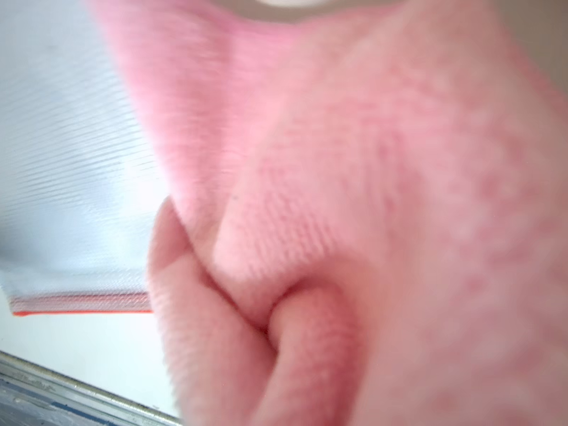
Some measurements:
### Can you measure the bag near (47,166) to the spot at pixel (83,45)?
I'd say 2.5 inches.

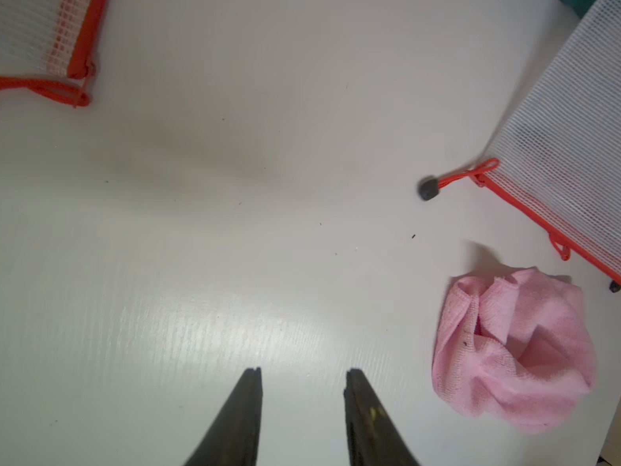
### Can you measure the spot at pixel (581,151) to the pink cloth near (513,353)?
I'd say 8.8 inches.

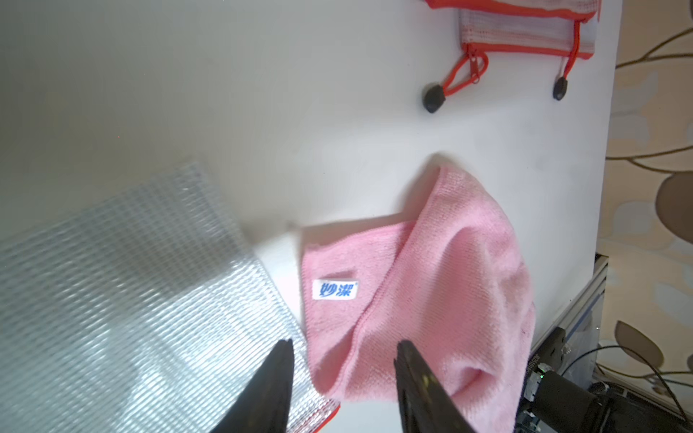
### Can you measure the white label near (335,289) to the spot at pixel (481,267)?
I'd say 3.8 inches.

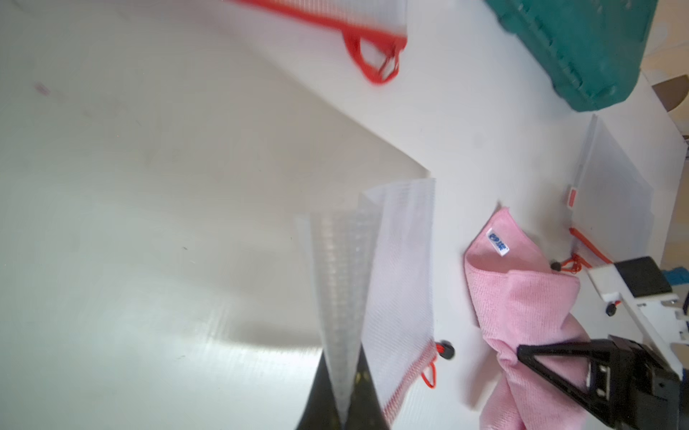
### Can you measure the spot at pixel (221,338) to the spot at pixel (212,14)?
I'd say 8.6 inches.

